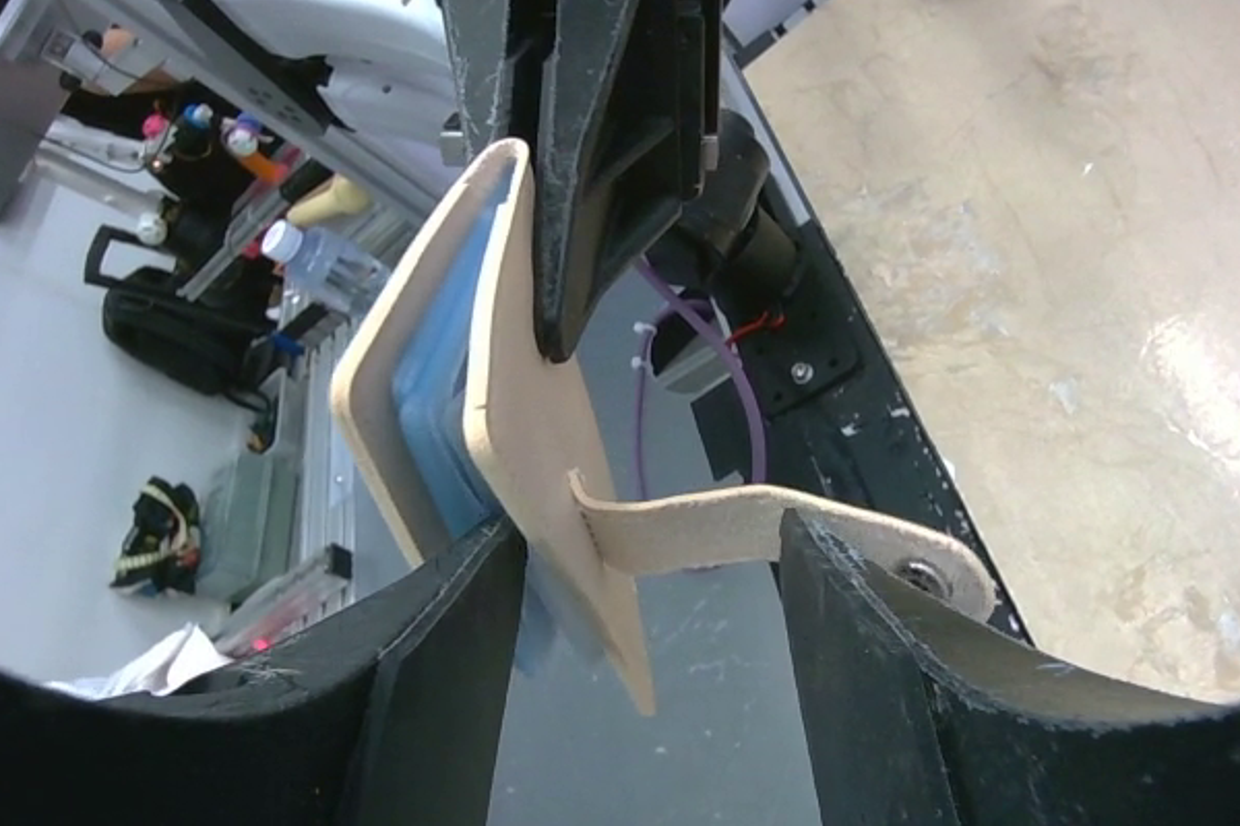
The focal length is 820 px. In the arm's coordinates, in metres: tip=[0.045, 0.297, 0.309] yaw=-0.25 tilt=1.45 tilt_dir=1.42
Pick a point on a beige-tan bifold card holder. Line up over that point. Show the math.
Beige-tan bifold card holder: at (530, 426)
Going straight down, the gripper lands at: (647, 527)
Error right in the picture ≈ -0.007 m
Error up in the picture ≈ 0.013 m
Picture right, in the arm's axes = (cos(yaw), sin(yaw)) = (cos(-0.25), sin(-0.25)) = (0.969, -0.247)
Picture up, in the arm's axes = (-sin(yaw), cos(yaw)) = (0.247, 0.969)
Move = error right * picture right + error up * picture up = -0.007 * (0.969, -0.247) + 0.013 * (0.247, 0.969) = (-0.004, 0.014) m
New position = tip + move = (0.045, 0.297) + (-0.004, 0.014) = (0.041, 0.311) m
Length of the move = sqrt((-0.004)^2 + 0.014^2) = 0.015 m
Lined up to begin with (within 0.02 m)? 0.015 < 0.02, so yes
